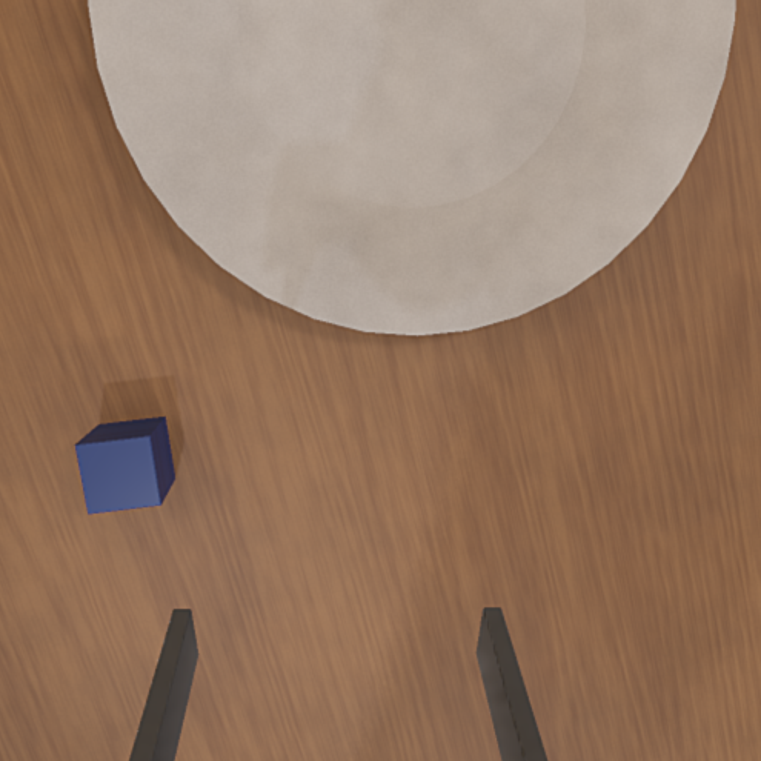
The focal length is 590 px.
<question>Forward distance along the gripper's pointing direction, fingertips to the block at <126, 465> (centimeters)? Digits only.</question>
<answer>8.9</answer>
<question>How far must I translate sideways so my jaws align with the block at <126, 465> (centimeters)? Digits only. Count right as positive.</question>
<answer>-7.9</answer>
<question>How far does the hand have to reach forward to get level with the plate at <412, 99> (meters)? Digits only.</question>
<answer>0.160</answer>
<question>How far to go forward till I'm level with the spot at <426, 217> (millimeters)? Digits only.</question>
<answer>146</answer>
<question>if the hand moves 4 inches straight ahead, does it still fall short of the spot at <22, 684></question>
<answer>no</answer>
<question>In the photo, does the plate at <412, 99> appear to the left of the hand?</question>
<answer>no</answer>
